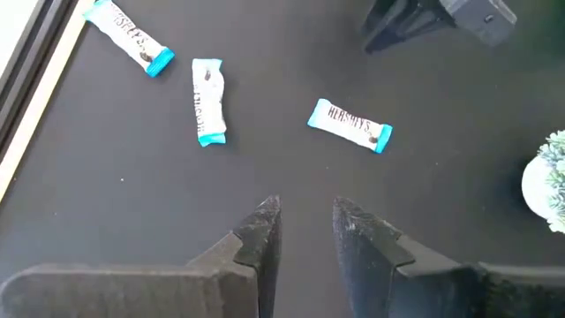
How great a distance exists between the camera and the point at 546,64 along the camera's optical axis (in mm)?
377

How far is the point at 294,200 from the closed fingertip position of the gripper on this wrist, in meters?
0.224

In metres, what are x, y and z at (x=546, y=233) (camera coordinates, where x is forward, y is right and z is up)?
(0.386, 0.359, -0.099)

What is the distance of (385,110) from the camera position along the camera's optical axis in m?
0.346

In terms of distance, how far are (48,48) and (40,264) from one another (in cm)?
22.3

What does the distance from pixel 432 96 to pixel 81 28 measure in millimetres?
403

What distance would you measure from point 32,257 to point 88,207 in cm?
7.5

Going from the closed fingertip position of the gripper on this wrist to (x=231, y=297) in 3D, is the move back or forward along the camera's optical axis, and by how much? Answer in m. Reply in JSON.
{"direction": "back", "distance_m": 0.074}

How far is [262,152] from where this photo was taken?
1.067 feet

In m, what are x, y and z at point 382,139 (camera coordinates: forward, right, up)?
(0.339, 0.117, 0.027)

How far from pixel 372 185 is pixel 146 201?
0.258 meters

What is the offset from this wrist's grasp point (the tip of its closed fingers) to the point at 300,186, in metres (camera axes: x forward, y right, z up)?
(0.223, 0.009, -0.010)

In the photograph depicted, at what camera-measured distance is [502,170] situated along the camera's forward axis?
14.68 inches

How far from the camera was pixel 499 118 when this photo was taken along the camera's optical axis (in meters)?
0.369

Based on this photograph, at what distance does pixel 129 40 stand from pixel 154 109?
0.072m

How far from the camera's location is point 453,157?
0.361 metres

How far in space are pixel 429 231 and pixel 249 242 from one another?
14.00 inches

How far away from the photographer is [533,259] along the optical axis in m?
0.384

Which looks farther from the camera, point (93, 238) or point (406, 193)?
point (406, 193)

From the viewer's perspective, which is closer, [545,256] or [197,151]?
[197,151]

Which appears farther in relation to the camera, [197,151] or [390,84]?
[390,84]

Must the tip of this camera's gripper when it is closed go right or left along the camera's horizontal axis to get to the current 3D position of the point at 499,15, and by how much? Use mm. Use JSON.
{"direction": "right", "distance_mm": 124}

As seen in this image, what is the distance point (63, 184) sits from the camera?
11.63 inches

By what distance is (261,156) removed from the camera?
325mm

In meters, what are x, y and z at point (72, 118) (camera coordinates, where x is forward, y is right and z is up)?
(0.295, -0.221, 0.045)
